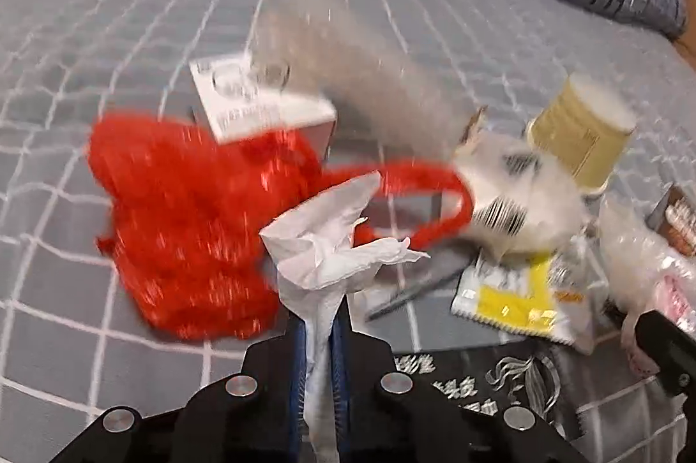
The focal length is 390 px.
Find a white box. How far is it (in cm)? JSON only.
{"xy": [235, 105], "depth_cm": 20.4}
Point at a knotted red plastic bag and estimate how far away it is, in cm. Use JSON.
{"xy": [193, 200], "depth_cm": 14.3}
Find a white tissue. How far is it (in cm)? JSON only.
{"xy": [306, 240], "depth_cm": 12.0}
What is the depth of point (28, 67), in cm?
26.8
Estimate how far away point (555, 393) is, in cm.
15.5
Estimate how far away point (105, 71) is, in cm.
27.1
